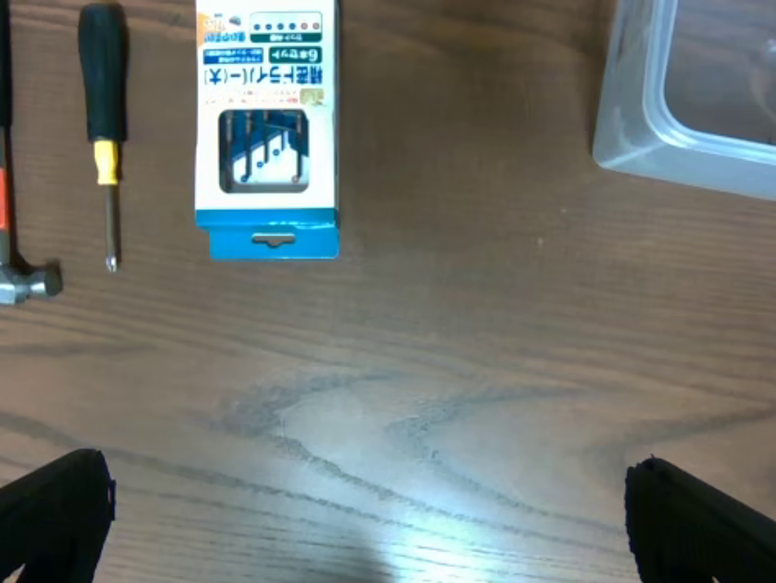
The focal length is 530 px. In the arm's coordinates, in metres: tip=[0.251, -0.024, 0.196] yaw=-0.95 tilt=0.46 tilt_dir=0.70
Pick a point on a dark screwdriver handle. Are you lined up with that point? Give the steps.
Dark screwdriver handle: pixel (102, 23)
Spot straight below the gripper: (384, 355)
Error right in the image ~ -0.161 m
Error up in the image ~ 0.188 m
Image right, in the arm's axes = (cos(yaw), sin(yaw)) = (cos(-0.95), sin(-0.95)) = (0.582, -0.813)
Image up, in the arm's axes = (-sin(yaw), cos(yaw)) = (0.813, 0.582)
Move = error right * image right + error up * image up = -0.161 * (0.582, -0.813) + 0.188 * (0.813, 0.582) = (0.059, 0.240) m
Target = tip + move = (0.251, -0.024) + (0.059, 0.240) = (0.310, 0.216) m
Length of the move = sqrt(0.059**2 + 0.240**2) = 0.247 m
Lined up (within 0.02 m)? 0.247 >= 0.02, so no
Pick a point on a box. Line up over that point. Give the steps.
Box: pixel (266, 40)
Spot straight below the gripper: (384, 355)
Error right in the image ~ -0.063 m
Error up in the image ~ 0.171 m
Image right, in the arm's axes = (cos(yaw), sin(yaw)) = (cos(-0.95), sin(-0.95)) = (0.582, -0.813)
Image up, in the arm's axes = (-sin(yaw), cos(yaw)) = (0.813, 0.582)
Move = error right * image right + error up * image up = -0.063 * (0.582, -0.813) + 0.171 * (0.813, 0.582) = (0.102, 0.151) m
Target = tip + move = (0.251, -0.024) + (0.102, 0.151) = (0.353, 0.127) m
Length of the move = sqrt(0.102**2 + 0.151**2) = 0.182 m
Already lined up (within 0.02 m)? 0.182 >= 0.02, so no
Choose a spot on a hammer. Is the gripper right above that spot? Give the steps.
Hammer: pixel (12, 284)
Spot straight below the gripper: (384, 355)
Error right in the image ~ -0.215 m
Error up in the image ~ 0.040 m
Image right, in the arm's axes = (cos(yaw), sin(yaw)) = (cos(-0.95), sin(-0.95)) = (0.582, -0.813)
Image up, in the arm's axes = (-sin(yaw), cos(yaw)) = (0.813, 0.582)
Move = error right * image right + error up * image up = -0.215 * (0.582, -0.813) + 0.040 * (0.813, 0.582) = (-0.093, 0.198) m
Target = tip + move = (0.251, -0.024) + (-0.093, 0.198) = (0.158, 0.174) m
Length of the move = sqrt((-0.093)**2 + 0.198**2) = 0.219 m
Lined up (within 0.02 m)? 0.219 >= 0.02, so no
